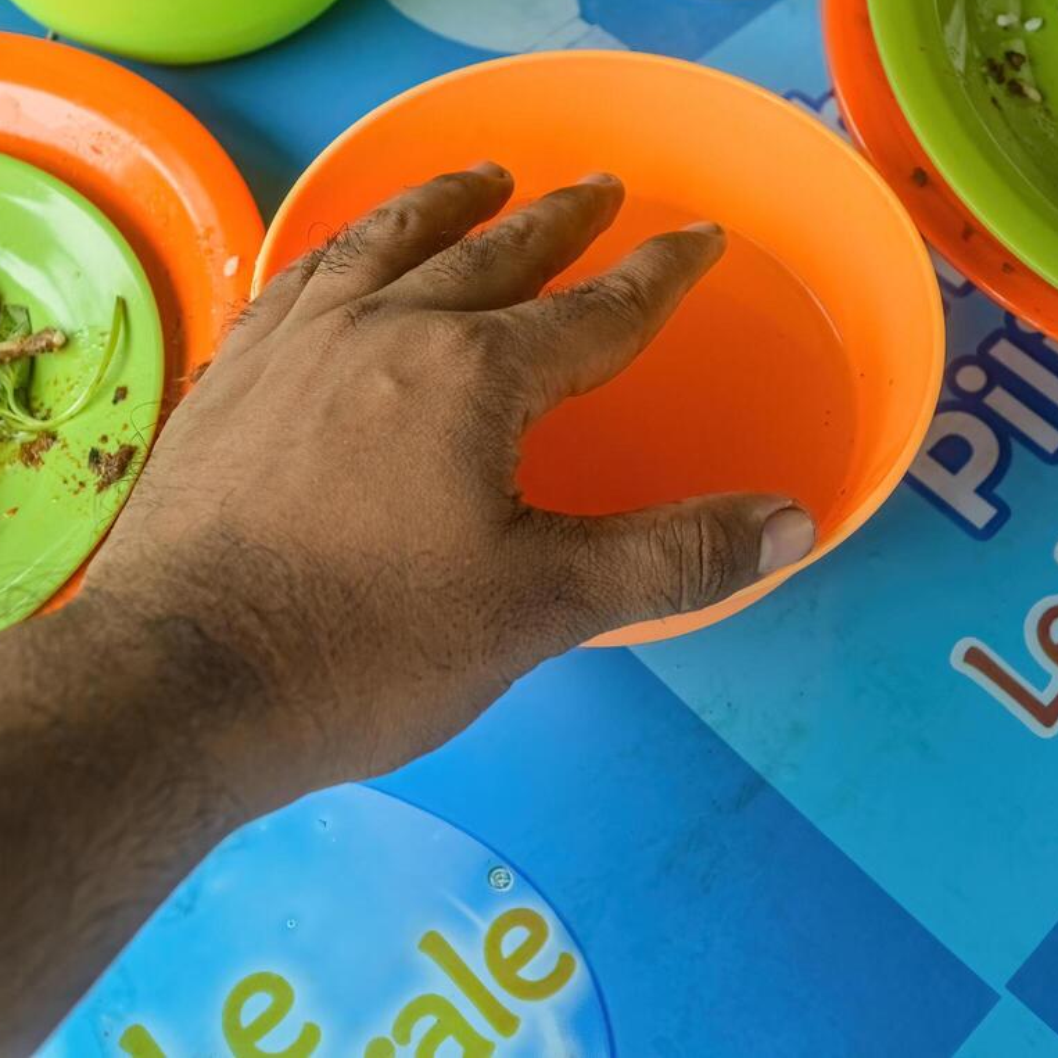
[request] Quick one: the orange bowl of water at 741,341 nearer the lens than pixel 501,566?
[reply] No
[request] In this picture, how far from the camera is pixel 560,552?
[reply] 28.6 cm
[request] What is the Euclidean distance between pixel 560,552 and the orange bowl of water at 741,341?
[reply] 12.0 cm
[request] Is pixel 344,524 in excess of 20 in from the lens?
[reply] No
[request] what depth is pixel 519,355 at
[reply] 30.1 cm
